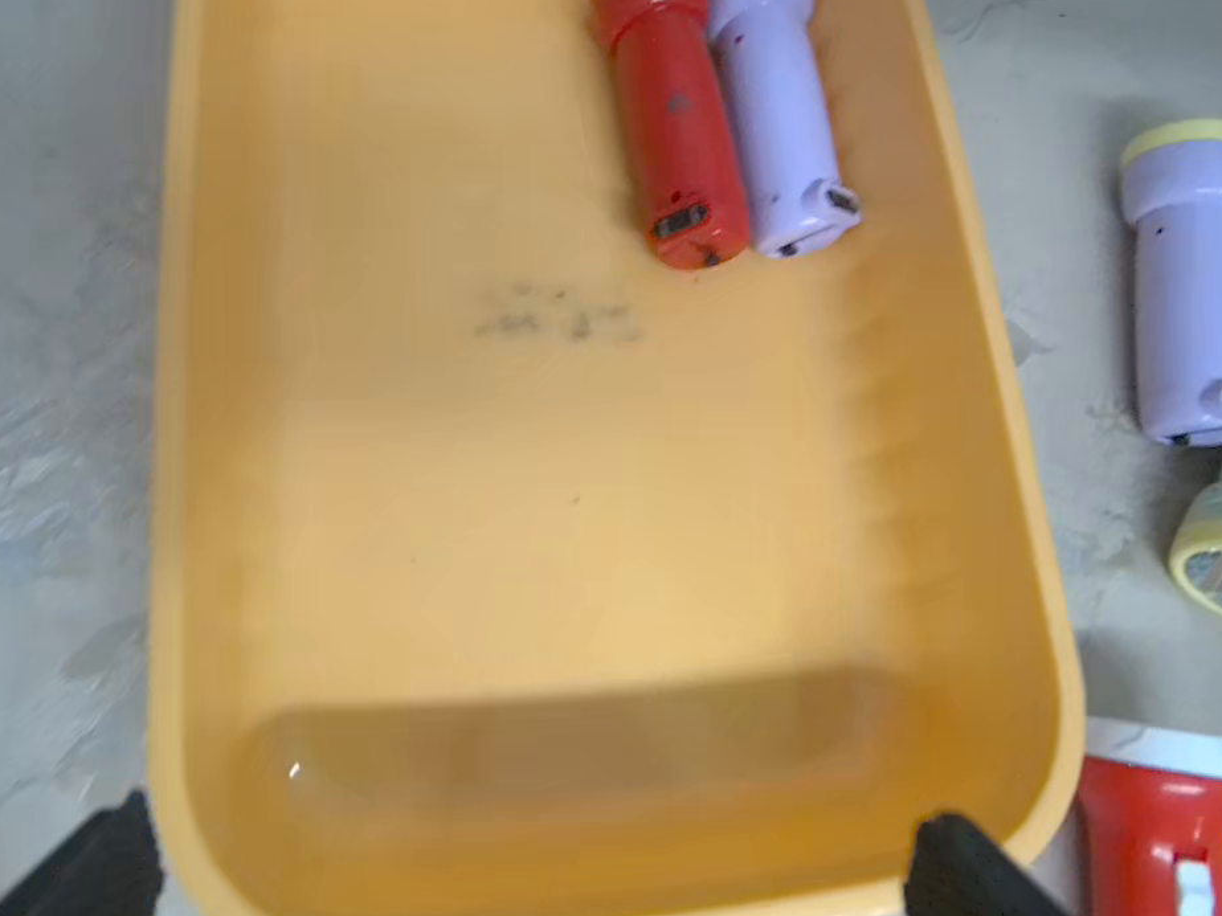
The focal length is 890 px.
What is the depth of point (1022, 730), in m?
0.26
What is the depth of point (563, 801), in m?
0.28
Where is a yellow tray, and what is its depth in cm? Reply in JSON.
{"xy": [611, 605], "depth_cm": 30.1}
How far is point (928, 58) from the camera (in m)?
0.32
